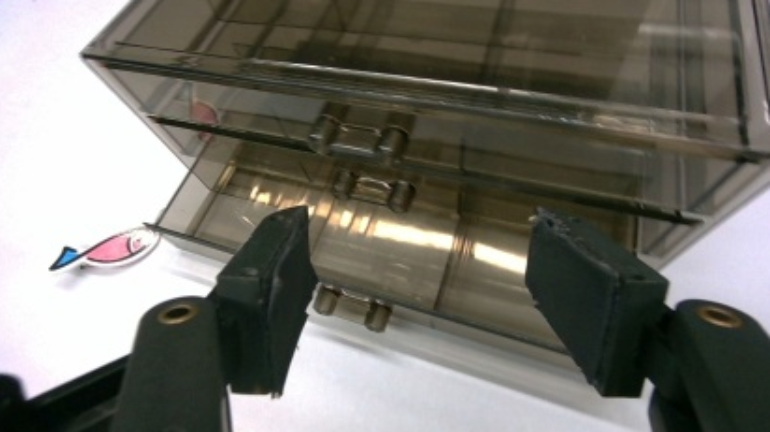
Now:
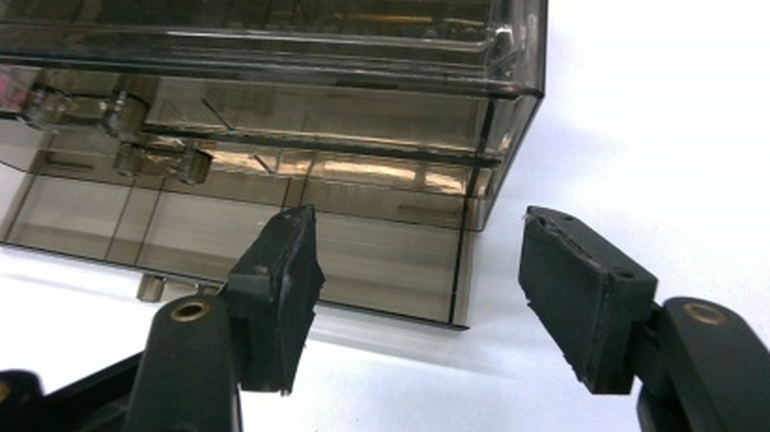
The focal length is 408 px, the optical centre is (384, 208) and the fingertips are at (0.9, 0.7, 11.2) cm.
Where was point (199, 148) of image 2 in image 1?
[415, 182]
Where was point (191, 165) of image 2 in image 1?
[403, 195]
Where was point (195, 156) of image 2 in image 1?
[407, 188]
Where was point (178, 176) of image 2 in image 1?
[386, 204]
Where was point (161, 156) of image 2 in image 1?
[369, 186]
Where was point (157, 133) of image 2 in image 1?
[405, 164]
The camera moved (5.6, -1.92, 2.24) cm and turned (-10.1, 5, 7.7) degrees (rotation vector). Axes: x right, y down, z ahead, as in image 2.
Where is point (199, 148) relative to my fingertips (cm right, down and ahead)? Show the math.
In image 1: (415, 182)
Lens distortion: small
Without the rotation = (415, 182) rotated by (10.1, -5, -7.7) degrees = (371, 107)
Disparity in x = 371 - 199 = 172 px
Pixels from centre = 371 - 384 = -13 px
Depth = (focal length * move right - pixels from centre * move ahead) / disparity = (408 * 5.6 - (-13) * 2.24) / 172 = (2284.8 - (-29.12)) / 172 = 2313.92 / 172 = 13.5 cm
Right of the camera = (x - centre x) * depth / focal length = (199 - 384) * 13.5 / 408 = -6.1 cm
Down from the camera = (y - centre y) * depth / focal length = (148 - 208) * 13.5 / 408 = -2.0 cm
Offset = (right, down, depth) - fingertips = (-6.1, -2.0, 13.5) - (0.9, 0.7, 11.2) = (-7.0, -2.7, 2.3) cm
Between the fingers? no
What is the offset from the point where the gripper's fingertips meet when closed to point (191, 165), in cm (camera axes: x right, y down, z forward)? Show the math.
In image 1: (403, 195)
Lens distortion: small
Without the rotation = (403, 195) rotated by (10.1, -5, -7.7) degrees = (361, 122)
Disparity in x = 361 - 191 = 170 px
Pixels from centre = 361 - 384 = -23 px
Depth = (focal length * move right - pixels from centre * move ahead) / disparity = (408 * 5.6 - (-23) * 2.24) / 170 = (2284.8 - (-51.52)) / 170 = 2336.32 / 170 = 13.7 cm
Right of the camera = (x - centre x) * depth / focal length = (191 - 384) * 13.7 / 408 = -6.5 cm
Down from the camera = (y - centre y) * depth / focal length = (165 - 208) * 13.7 / 408 = -1.4 cm
Offset = (right, down, depth) - fingertips = (-6.5, -1.4, 13.7) - (0.9, 0.7, 11.2) = (-7.4, -2.1, 2.5) cm
Between the fingers? no
